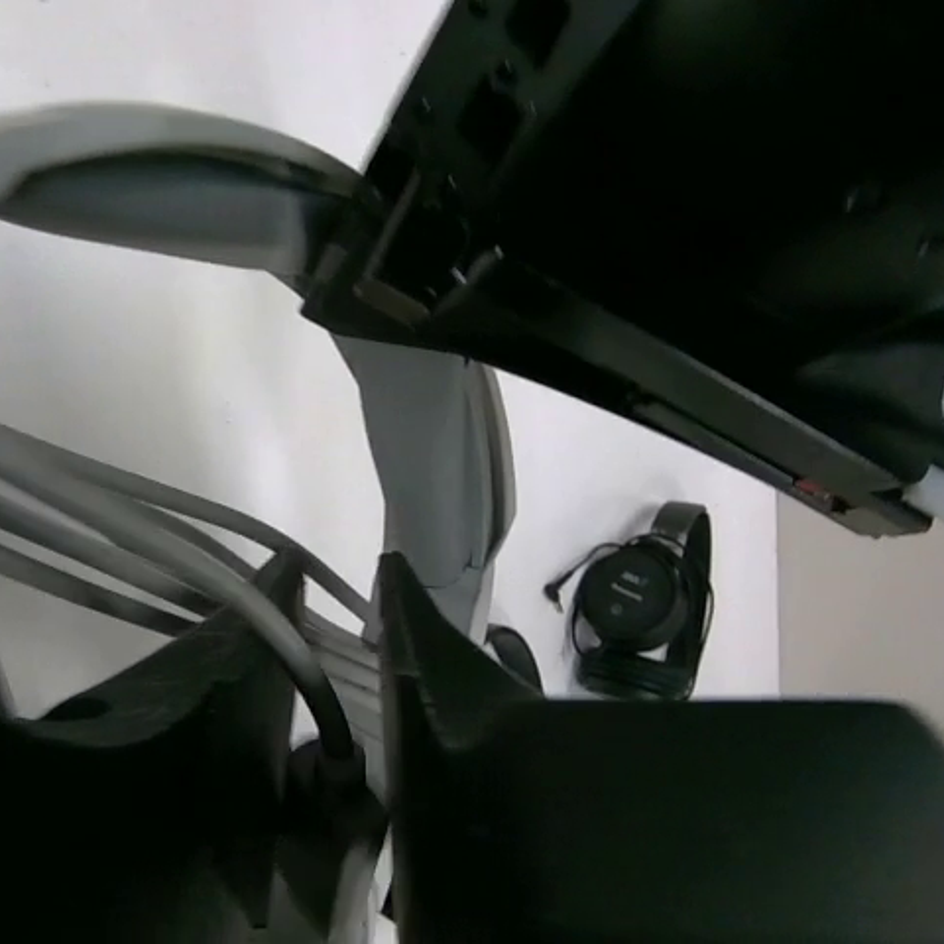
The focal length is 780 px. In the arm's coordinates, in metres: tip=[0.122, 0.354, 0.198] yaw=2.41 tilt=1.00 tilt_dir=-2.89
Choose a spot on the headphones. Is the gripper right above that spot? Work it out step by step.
Headphones: pixel (642, 600)
Going straight down, the gripper lands at: (35, 479)
Offset right in the image ≈ 0.371 m
Offset up in the image ≈ -0.105 m
Image right, in the arm's axes = (cos(yaw), sin(yaw)) = (cos(2.41), sin(2.41)) = (-0.744, 0.668)
Image up, in the arm's axes = (-sin(yaw), cos(yaw)) = (-0.668, -0.744)
Move = offset right × image right + offset up × image up = 0.371 × (-0.744, 0.668) + (-0.105) × (-0.668, -0.744) = (-0.206, 0.326) m
New position = tip + move = (0.122, 0.354) + (-0.206, 0.326) = (-0.084, 0.680) m
Length of the move = √((-0.206)² + 0.326²) = 0.386 m
Lined up (within 0.02 m)? 0.386 ≥ 0.02, so no
